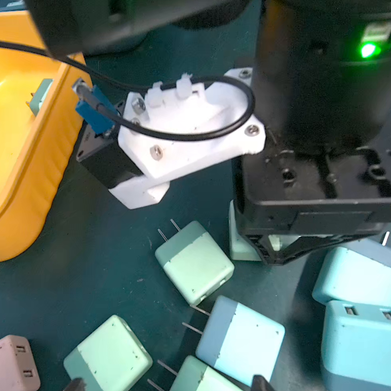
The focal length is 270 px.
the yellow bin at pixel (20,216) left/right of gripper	Left.
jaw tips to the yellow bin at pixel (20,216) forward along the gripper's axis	12 cm.
